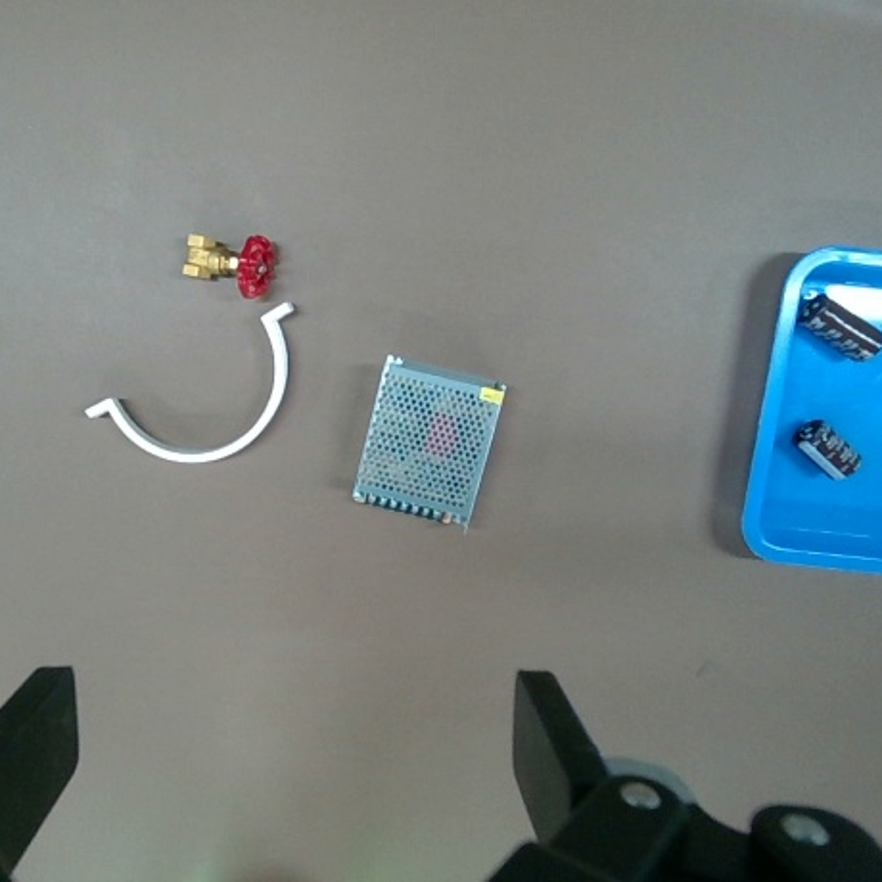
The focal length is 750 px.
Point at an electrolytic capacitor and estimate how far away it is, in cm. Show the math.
Position in the image: (848, 334)
Endpoints: (803, 303), (877, 352)
Size in pixels = √((877 - 803)² + (352 - 303)²) = 89 px
Physical size ≈ 6.9 cm
Distance = focal length · physical size / size in pixels = 750 · 6.9 / 89 = 58.1 cm
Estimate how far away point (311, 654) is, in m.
0.682
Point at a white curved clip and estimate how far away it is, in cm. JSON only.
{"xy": [108, 407], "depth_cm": 63.2}
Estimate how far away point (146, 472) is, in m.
0.663
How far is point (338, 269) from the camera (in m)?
0.634
